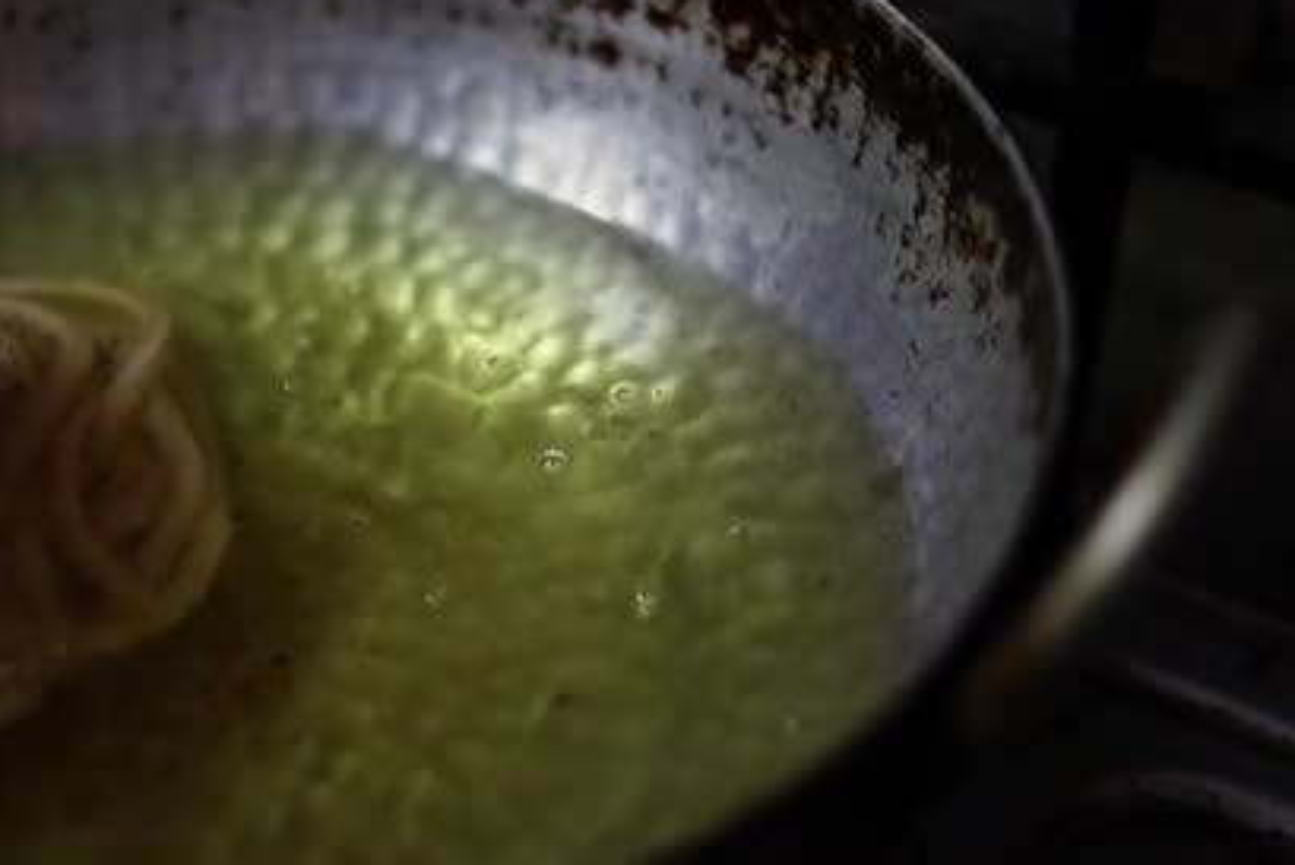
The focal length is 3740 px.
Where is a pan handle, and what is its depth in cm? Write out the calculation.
Pixel: (1109, 533)
Edge pixels: (967, 733), (1255, 327)
Size in pixels = √((1255 − 967)² + (733 − 327)²) = 498 px
Physical size ≈ 8.5 cm
Distance = focal length × physical size / size in pixels = 3740 × 8.5 / 498 = 63.8 cm
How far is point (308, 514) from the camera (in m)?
0.874
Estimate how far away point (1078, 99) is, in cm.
91.0
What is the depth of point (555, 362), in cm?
91.6
